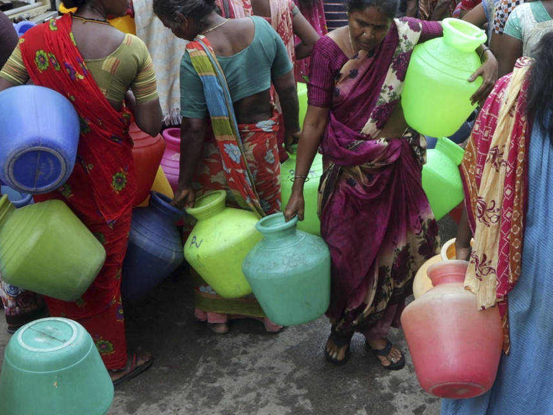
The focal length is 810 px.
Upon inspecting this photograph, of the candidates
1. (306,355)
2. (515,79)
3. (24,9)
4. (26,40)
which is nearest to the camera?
(515,79)

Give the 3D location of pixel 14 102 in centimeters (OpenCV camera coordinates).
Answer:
(-91, -37, 295)

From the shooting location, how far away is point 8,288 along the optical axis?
3902 millimetres

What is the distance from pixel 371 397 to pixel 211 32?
5.53 ft

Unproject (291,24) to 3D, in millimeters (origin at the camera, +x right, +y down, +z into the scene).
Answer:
(80, -930, 4118)

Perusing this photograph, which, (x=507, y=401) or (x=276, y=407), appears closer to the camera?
(x=507, y=401)

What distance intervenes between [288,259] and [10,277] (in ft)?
3.37

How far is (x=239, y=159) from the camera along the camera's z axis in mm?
3568

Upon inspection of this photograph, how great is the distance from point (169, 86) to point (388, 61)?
1619 millimetres

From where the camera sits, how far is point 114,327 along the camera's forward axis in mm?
3549

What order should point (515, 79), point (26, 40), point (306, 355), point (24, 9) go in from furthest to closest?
point (24, 9) → point (306, 355) → point (26, 40) → point (515, 79)

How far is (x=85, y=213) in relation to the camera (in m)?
3.34

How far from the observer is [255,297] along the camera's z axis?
12.5 feet

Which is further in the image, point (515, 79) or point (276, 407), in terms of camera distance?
point (276, 407)

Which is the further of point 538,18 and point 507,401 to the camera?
point 538,18

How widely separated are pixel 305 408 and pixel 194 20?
1.68 m

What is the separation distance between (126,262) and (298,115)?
1.03 m

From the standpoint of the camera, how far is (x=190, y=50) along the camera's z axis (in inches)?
134

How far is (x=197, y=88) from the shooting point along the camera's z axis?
3.48m

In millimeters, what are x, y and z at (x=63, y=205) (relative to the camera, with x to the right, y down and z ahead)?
(-792, -10, 3163)

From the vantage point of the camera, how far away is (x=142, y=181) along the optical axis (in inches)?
142

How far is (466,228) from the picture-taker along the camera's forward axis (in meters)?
2.95

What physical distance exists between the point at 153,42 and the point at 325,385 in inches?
79.2
